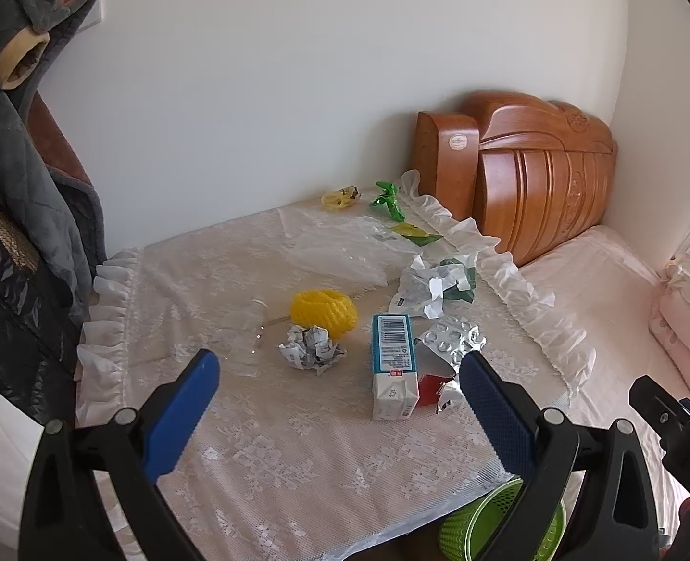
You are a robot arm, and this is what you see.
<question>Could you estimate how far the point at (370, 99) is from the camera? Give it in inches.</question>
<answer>20.9</answer>
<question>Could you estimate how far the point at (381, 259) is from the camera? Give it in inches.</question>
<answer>15.9</answer>
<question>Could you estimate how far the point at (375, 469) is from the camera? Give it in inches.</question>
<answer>10.4</answer>
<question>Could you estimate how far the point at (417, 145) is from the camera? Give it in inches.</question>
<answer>23.5</answer>
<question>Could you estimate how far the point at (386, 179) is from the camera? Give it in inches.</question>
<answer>26.5</answer>
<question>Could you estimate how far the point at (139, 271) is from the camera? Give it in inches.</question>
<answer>18.1</answer>
